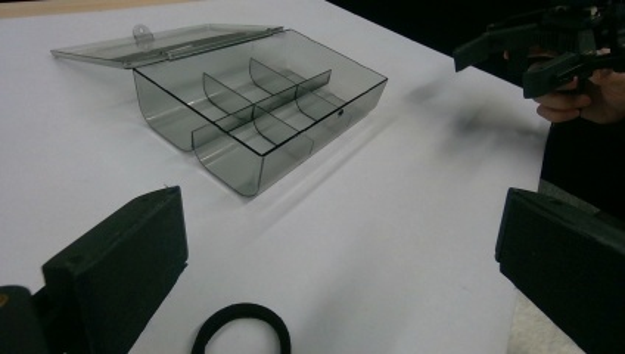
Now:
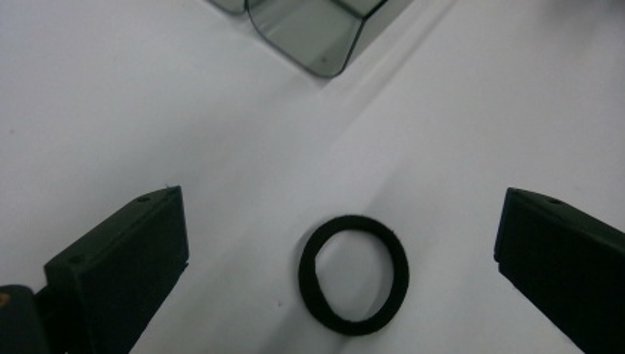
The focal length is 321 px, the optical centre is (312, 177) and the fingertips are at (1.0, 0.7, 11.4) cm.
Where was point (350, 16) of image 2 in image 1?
[255, 155]
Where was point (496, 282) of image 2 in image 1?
out of view
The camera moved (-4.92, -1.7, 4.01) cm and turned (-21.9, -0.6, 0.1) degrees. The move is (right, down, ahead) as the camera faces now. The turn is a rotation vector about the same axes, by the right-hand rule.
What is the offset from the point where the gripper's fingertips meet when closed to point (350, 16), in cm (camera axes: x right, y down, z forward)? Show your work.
Same point in image 1: (255, 155)
Lens distortion: small
Without the rotation = (255, 155) rotated by (21.9, 0.6, -0.1) degrees = (252, 22)
Shift in x = 252 - 350 = -98 px
Pixels from centre = 252 - 312 = -60 px
Depth = (focal length * move right - pixels from centre * move ahead) / shift = (321 * (-4.92) - (-60) * 4.01) / (-98) = (-1579.32 - (-240.6)) / (-98) = -1338.72 / (-98) = 13.7 cm
Right of the camera = (x - centre x) * depth / focal length = (350 - 312) * 13.7 / 321 = 1.6 cm
Down from the camera = (y - centre y) * depth / focal length = (16 - 177) * 13.7 / 321 = -6.9 cm
From the fingertips = (right, down, depth) - fingertips = (1.6, -6.9, 13.7) - (1.0, 0.7, 11.4) = (0.6, -7.6, 2.3) cm
Between the fingers? no
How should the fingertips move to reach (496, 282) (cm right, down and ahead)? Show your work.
Same point in image 1: out of view, so can't triangulate
Depth by eye ≈ 14.9 cm
Right of the camera = (x - centre x) * depth / focal length = (496 - 312) * 14.9 / 321 = 8.5 cm
Down from the camera = (y - centre y) * depth / focal length = (282 - 177) * 14.9 / 321 = 4.9 cm
From the fingertips = (right, down, depth) - fingertips = (8.5, 4.9, 14.9) - (1.0, 0.7, 11.4) = (7.5, 4.2, 3.5) cm
Between the fingers? no
